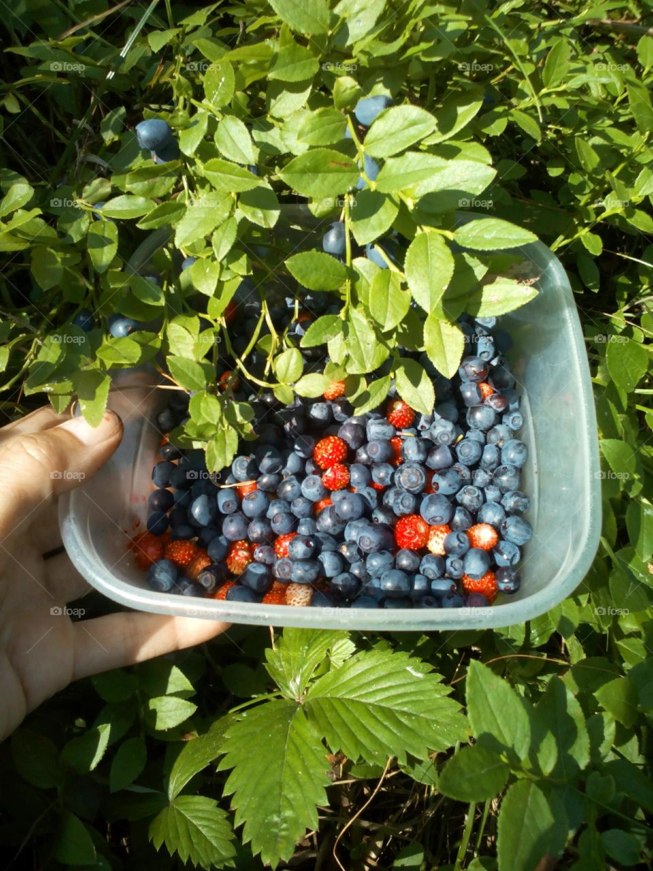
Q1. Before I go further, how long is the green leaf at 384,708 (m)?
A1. 0.048

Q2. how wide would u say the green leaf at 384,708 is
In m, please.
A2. 0.033

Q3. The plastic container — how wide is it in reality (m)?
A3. 0.166

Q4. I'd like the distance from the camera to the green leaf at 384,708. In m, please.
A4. 0.309

